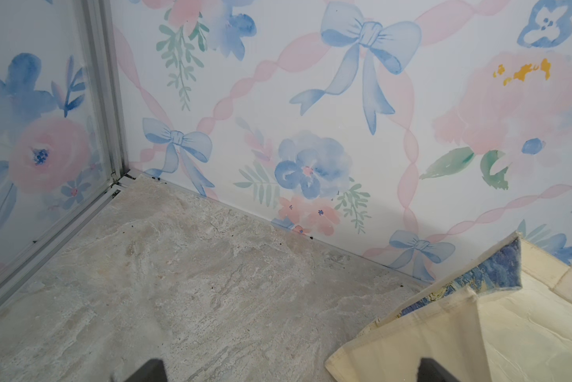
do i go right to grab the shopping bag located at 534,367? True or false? True.
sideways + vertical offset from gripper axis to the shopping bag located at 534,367 331mm to the right / 243mm down.
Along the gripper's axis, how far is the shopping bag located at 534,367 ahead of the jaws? 173mm.
